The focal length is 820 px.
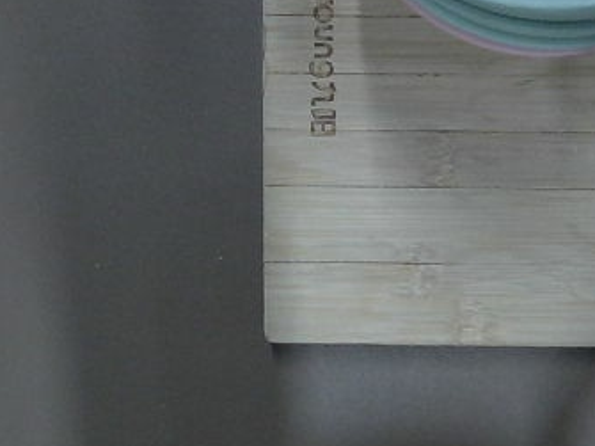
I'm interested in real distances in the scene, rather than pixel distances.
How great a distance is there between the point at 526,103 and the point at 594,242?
0.062 m

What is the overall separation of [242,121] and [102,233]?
76 mm

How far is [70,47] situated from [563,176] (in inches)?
8.29

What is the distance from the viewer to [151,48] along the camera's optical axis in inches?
13.73

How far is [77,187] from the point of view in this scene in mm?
359

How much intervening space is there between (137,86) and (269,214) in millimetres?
79

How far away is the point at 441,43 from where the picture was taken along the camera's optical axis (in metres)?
0.315

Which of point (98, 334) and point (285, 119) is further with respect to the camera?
point (98, 334)

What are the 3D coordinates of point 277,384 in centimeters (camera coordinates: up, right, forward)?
(-6.8, -0.8, 35.5)

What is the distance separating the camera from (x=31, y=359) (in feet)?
1.212

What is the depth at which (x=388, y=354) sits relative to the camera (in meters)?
0.347

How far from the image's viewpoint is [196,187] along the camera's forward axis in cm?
35.2

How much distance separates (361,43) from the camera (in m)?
0.320

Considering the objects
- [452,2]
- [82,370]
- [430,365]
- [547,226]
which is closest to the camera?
[452,2]

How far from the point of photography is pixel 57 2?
0.352m

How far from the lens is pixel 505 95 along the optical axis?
31.4 cm

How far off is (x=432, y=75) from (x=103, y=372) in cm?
18.7

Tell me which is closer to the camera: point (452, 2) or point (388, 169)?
point (452, 2)

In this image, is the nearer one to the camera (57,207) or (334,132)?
(334,132)

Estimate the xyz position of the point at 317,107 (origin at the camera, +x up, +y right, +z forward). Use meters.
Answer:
(0.046, 0.008, 0.325)

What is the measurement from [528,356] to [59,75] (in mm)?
229

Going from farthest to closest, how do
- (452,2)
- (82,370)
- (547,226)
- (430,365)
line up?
(82,370) > (430,365) > (547,226) > (452,2)

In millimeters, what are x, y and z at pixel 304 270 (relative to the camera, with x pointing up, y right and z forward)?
(-19, 3, 335)
